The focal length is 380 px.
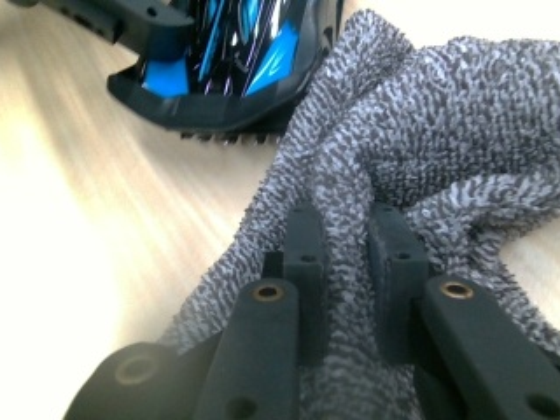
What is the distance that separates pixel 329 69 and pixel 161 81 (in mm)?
61

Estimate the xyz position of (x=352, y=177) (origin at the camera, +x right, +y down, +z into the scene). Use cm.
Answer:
(1.6, -0.7, 8.1)

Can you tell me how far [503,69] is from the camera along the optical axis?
80 millimetres

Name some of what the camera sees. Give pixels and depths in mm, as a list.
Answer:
- car (226,60): 126 mm

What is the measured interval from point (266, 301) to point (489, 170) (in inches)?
2.31

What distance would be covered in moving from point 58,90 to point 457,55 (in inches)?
6.91

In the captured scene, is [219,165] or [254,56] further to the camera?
[219,165]

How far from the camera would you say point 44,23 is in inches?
8.03

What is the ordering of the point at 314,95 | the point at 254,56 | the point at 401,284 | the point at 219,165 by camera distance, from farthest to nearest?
1. the point at 219,165
2. the point at 254,56
3. the point at 314,95
4. the point at 401,284

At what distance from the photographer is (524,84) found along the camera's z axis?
0.079 metres

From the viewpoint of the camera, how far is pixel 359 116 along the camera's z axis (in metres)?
0.083

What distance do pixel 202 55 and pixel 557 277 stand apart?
131mm

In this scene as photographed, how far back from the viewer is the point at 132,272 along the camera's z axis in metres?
0.139

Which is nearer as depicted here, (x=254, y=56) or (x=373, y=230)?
(x=373, y=230)

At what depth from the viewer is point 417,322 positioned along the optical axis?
0.066 metres

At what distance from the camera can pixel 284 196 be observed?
9.1 cm

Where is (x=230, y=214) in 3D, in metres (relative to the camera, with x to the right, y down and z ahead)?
(-0.017, 0.002, 0.138)

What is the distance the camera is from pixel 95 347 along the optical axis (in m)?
0.133
